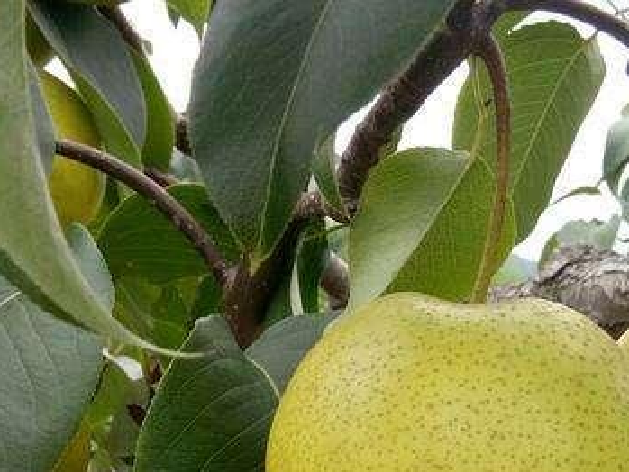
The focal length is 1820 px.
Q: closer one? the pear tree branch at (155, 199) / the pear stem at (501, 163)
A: It's the pear stem.
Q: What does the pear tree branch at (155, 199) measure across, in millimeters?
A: Something like 5 millimeters.
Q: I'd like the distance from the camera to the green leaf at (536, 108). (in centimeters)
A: Close to 58.6 centimeters.
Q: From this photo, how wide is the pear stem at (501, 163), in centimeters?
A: Around 0.3 centimeters across.
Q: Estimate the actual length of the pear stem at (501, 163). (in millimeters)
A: 62 millimeters, roughly.
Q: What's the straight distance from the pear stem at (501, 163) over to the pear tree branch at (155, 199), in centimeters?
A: That's roughly 13.0 centimeters.
